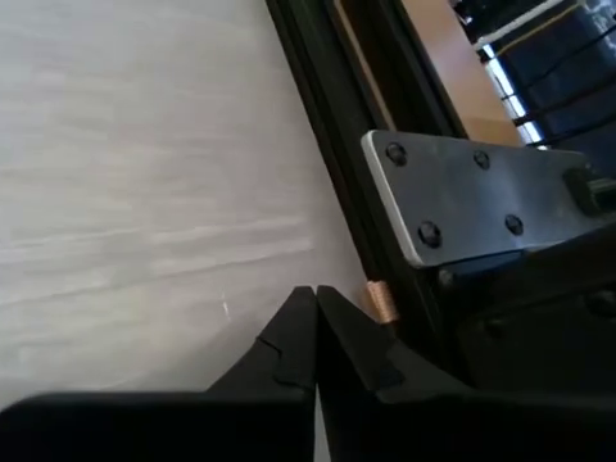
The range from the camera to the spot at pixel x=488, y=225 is 15.4cm.
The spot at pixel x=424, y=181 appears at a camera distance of 15.0cm.
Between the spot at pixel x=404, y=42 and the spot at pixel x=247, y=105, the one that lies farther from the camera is the spot at pixel x=404, y=42.
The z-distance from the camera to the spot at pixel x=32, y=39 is 11.4cm.
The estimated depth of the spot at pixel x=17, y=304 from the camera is 8.8cm.
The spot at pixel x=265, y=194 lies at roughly 13.8cm from the camera.
